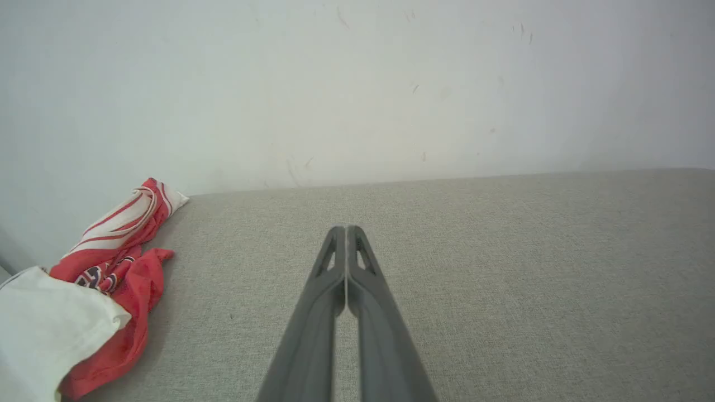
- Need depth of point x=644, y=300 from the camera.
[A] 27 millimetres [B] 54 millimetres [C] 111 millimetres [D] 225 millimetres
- D
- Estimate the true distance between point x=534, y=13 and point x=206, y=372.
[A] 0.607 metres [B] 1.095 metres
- A
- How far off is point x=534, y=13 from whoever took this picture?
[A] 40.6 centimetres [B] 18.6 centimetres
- A
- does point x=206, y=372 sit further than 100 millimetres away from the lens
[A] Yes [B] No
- A
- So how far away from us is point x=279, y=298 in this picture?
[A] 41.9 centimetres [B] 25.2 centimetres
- B
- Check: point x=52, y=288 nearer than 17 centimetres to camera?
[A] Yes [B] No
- B
